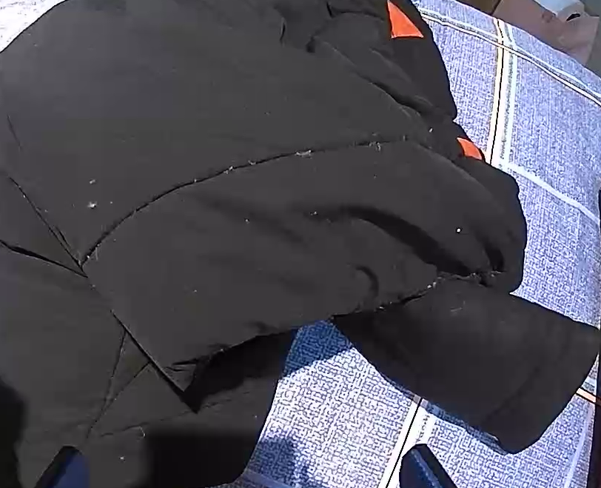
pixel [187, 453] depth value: 25 centimetres.
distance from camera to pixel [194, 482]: 24 centimetres.
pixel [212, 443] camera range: 25 centimetres.
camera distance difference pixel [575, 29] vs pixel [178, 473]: 58 centimetres.
